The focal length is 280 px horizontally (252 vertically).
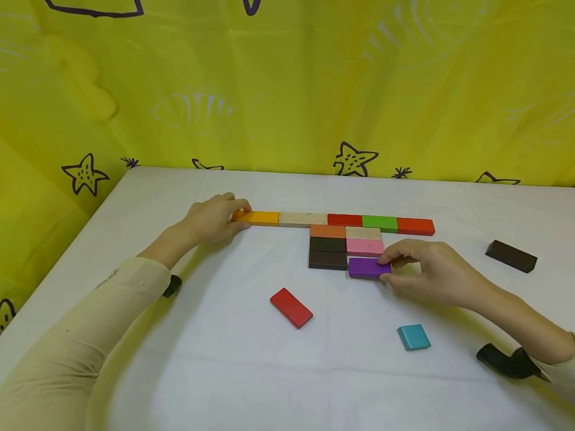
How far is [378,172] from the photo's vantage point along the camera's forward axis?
60.0 cm

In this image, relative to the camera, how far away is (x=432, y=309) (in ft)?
1.360

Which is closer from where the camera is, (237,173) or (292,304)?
(292,304)

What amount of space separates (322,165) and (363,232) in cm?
19.1

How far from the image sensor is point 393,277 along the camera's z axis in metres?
0.404

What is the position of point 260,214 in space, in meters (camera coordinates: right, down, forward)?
(-0.051, -0.002, 0.529)

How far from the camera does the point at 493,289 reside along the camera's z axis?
1.092 ft

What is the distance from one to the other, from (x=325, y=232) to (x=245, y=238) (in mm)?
141

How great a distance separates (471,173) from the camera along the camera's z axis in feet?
1.893

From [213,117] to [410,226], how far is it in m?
0.420

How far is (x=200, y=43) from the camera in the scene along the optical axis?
409 mm

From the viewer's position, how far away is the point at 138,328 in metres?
0.392

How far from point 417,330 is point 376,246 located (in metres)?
0.145

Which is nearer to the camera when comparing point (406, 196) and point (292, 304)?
point (292, 304)

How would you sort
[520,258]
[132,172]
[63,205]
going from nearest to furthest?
1. [520,258]
2. [63,205]
3. [132,172]

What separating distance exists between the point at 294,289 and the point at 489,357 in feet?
0.840

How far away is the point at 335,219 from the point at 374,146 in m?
0.177

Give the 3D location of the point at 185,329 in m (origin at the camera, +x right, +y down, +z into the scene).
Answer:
(-0.148, 0.184, 0.401)

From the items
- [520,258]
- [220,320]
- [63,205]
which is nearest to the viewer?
[220,320]

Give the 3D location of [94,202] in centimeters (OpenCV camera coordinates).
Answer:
(-42.9, -3.3, 60.4)

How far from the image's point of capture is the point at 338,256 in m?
0.467

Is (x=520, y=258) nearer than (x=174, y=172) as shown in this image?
Yes

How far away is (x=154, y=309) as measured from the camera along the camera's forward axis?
410mm
